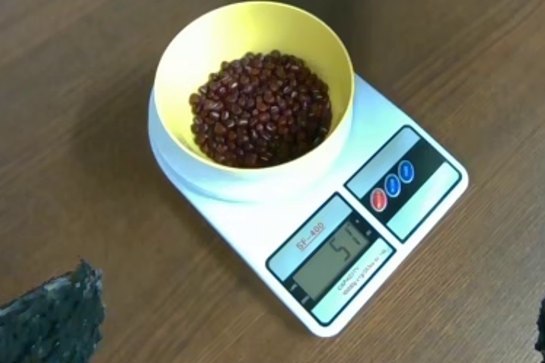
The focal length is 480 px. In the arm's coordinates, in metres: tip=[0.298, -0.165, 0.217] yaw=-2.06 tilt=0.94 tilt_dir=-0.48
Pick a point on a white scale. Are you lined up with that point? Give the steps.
White scale: pixel (322, 241)
Spot straight below the gripper: (327, 356)
Offset right in the picture ≈ -0.004 m
Offset up in the picture ≈ 0.068 m
Picture right, in the arm's axes = (cos(yaw), sin(yaw)) = (cos(-2.06), sin(-2.06)) = (-0.470, -0.883)
Picture up, in the arm's axes = (-sin(yaw), cos(yaw)) = (0.883, -0.470)
Move = offset right × picture right + offset up × picture up = -0.004 × (-0.470, -0.883) + 0.068 × (0.883, -0.470) = (0.062, -0.028) m
Target = tip + move = (0.298, -0.165) + (0.062, -0.028) = (0.360, -0.193) m
Distance to move = √(0.062² + (-0.028)²) = 0.068 m
Lined up (within 0.02 m)? 0.068 ≥ 0.02, so no
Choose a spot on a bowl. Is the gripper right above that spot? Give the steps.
Bowl: pixel (261, 26)
Spot straight below the gripper: (327, 356)
Offset right in the picture ≈ -0.048 m
Offset up in the picture ≈ 0.200 m
Picture right, in the arm's axes = (cos(yaw), sin(yaw)) = (cos(-2.06), sin(-2.06)) = (-0.470, -0.883)
Picture up, in the arm's axes = (-sin(yaw), cos(yaw)) = (0.883, -0.470)
Move = offset right × picture right + offset up × picture up = -0.048 × (-0.470, -0.883) + 0.200 × (0.883, -0.470) = (0.199, -0.052) m
Target = tip + move = (0.298, -0.165) + (0.199, -0.052) = (0.497, -0.217) m
Distance to move = √(0.199² + (-0.052)²) = 0.206 m
Lined up (within 0.02 m)? 0.206 ≥ 0.02, so no
